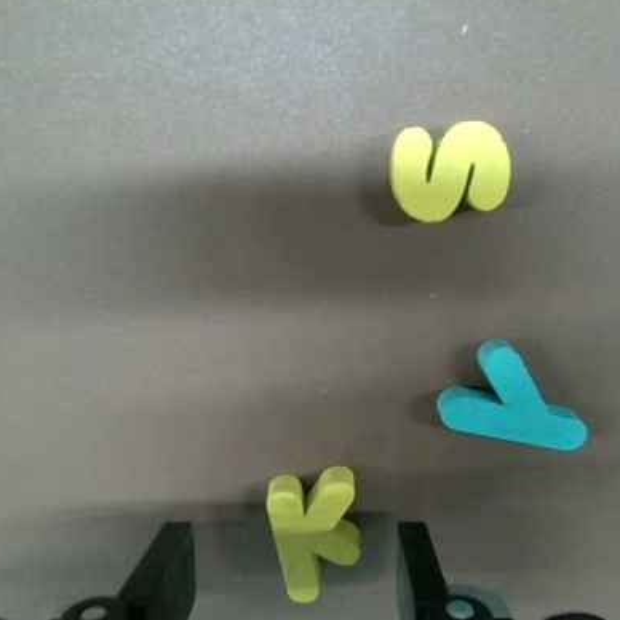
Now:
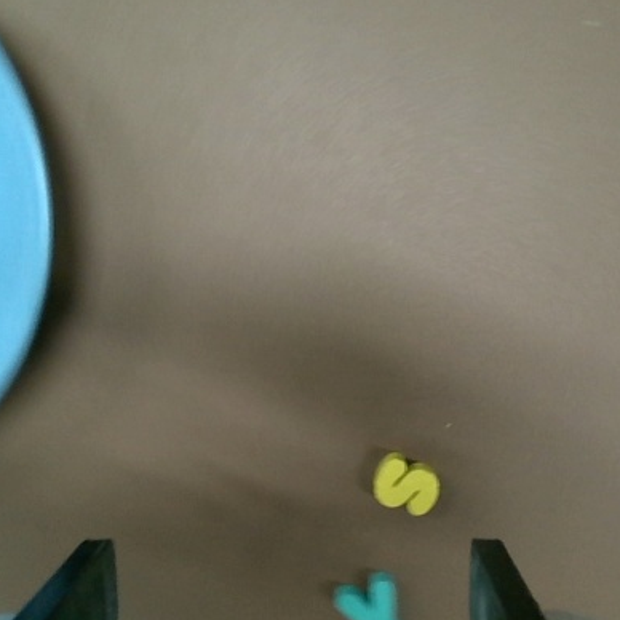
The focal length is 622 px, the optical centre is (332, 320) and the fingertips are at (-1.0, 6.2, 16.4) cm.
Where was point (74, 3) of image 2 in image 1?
out of view
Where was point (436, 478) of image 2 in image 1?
[491, 127]
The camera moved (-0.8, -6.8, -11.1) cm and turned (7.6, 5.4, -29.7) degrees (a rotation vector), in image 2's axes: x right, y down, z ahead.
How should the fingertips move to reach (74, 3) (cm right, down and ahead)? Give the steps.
Same point in image 1: out of view, so can't triangulate
Depth by eye ≈ 22.6 cm
Right of the camera ≈ -9.5 cm
Down from the camera ≈ -11.6 cm
From the fingertips = (right, down, depth) − fingertips = (-9.5, -11.6, 22.6) − (-1.0, 6.2, 16.4) = (-8.5, -17.8, 6.2) cm
Would the fingertips close on that exact spot? no
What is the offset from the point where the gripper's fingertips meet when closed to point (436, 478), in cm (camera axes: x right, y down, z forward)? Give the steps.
Same point in image 1: (491, 127)
Lens distortion: small
Corrected for the turn = (491, 127) rotated by (-7.6, -5.4, 29.7) degrees = (480, 298)
Parallax in y = 298 − 478 = -180 px
Pixels from centre = 298 − 320 = -22 px
Depth = (focal length × move down − pixels from centre × move ahead) / parallax = (622 × (-6.8) − (-22) × (-11.1)) / (-180) = (-4229.6 − 244.2) / (-180) = -4473.8 / (-180) = 24.9 cm
Right of the camera = (x − centre x) × depth / focal length = (436 − 332) × 24.9 / 622 = 4.2 cm
Down from the camera = (y − centre y) × depth / focal length = (478 − 320) × 24.9 / 622 = 6.3 cm
From the fingertips = (right, down, depth) − fingertips = (4.2, 6.3, 24.9) − (-1.0, 6.2, 16.4) = (5.2, 0.1, 8.5) cm
Would the fingertips close on that exact spot? no
